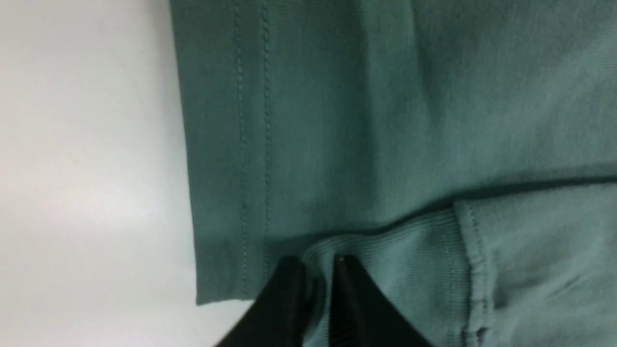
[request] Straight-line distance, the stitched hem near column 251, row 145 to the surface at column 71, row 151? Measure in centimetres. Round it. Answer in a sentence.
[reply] Measured point to point, the stitched hem near column 251, row 145 and the surface at column 71, row 151 are 5 cm apart.
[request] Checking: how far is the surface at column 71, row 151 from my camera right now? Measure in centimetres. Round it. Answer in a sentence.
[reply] Seen from the camera, the surface at column 71, row 151 lies at a depth of 13 cm.
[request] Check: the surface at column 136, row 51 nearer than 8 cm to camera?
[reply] no
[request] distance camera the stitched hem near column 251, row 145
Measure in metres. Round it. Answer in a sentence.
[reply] The distance between the lens and the stitched hem near column 251, row 145 is 0.12 m.
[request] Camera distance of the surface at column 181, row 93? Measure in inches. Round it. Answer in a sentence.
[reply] From the lens, the surface at column 181, row 93 is about 4 in away.
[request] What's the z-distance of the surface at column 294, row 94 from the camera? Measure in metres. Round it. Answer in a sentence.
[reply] The camera sees the surface at column 294, row 94 at a depth of 0.11 m.
